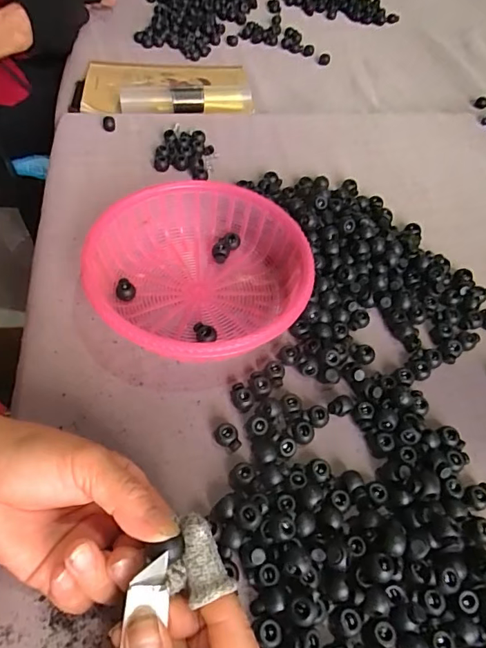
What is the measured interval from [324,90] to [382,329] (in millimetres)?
394

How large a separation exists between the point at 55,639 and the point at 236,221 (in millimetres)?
324

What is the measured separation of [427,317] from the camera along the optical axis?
387 millimetres

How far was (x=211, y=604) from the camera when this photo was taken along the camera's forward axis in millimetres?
202

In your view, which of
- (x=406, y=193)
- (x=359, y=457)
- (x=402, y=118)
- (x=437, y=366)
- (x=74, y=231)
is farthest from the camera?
(x=402, y=118)

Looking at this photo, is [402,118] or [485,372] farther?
[402,118]

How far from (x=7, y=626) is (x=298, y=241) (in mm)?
314

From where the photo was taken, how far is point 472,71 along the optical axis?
719mm

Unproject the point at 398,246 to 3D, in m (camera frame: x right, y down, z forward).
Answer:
(0.136, -0.068, 0.406)

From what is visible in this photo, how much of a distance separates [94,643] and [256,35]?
0.780 meters

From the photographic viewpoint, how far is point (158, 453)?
0.306m

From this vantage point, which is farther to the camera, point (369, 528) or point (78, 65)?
point (78, 65)

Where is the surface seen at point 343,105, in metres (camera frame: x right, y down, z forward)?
(0.127, -0.276, 0.590)

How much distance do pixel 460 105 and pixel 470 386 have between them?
0.472 metres

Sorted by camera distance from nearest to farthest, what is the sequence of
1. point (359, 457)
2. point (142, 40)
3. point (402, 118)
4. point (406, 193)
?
point (359, 457) → point (406, 193) → point (402, 118) → point (142, 40)

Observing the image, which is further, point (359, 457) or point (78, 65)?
point (78, 65)

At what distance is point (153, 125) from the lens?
522 millimetres

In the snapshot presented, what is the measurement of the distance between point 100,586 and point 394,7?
3.129 ft

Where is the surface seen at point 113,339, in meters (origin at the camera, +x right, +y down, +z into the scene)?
(-0.101, 0.012, 0.353)

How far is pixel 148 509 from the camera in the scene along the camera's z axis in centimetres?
21.7

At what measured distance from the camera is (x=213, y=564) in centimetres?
21.1

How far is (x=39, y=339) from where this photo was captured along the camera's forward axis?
349mm

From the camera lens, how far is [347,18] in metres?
0.786
